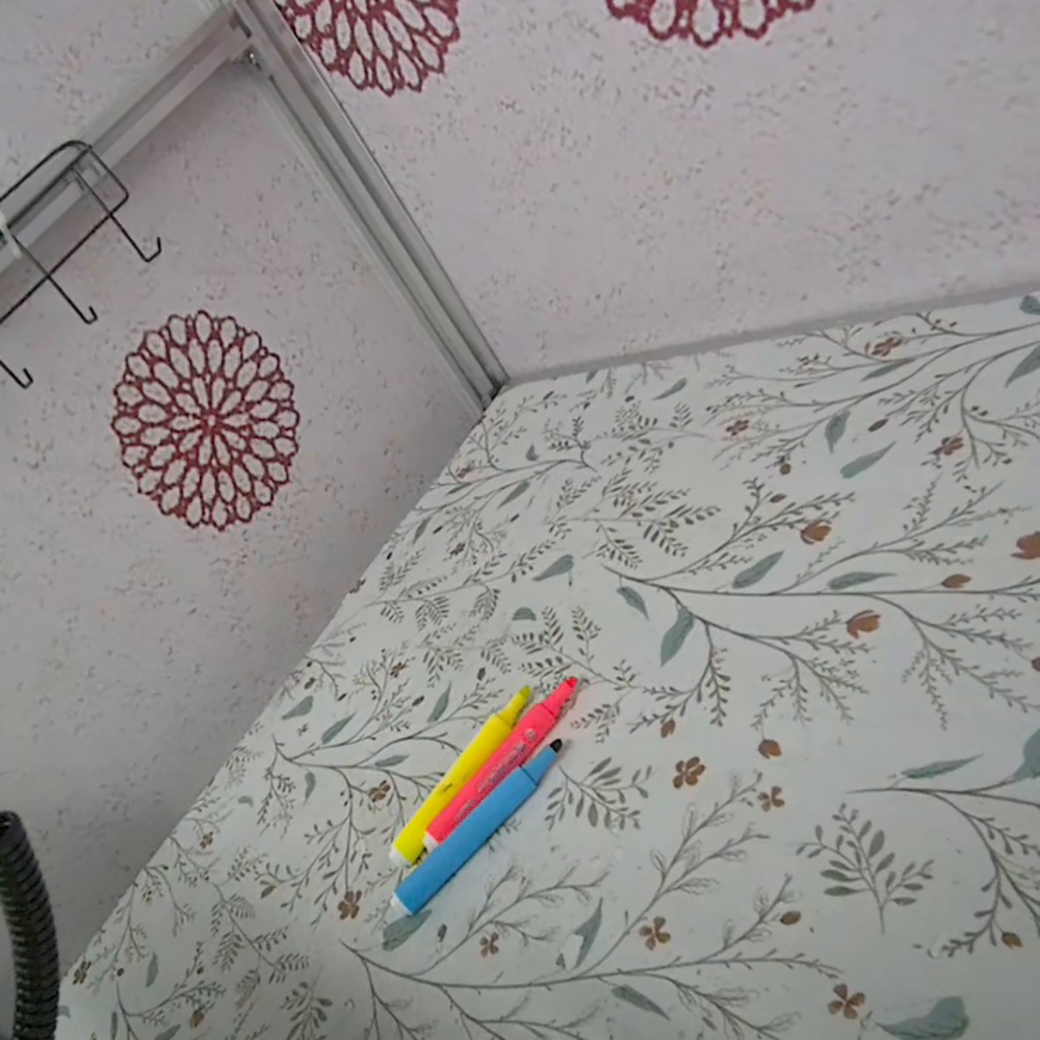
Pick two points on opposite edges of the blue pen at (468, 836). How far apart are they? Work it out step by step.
True size ≈ 12.3 cm
Edges: (394, 914), (559, 743)
Size in the image = √((559 − 394)² + (914 − 743)²) = 238 px
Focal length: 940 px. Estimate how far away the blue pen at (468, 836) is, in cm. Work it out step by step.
Distance from the camera = focal length × true size / size in the image = 940 × 12.3 / 238 = 48.6 cm
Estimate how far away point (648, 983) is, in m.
0.40
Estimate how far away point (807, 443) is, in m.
0.56
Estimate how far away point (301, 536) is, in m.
0.86
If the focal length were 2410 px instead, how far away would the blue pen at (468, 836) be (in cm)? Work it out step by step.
Distance from the camera = focal length × true size / size in the image = 2410 × 12.3 / 238 = 124.6 cm
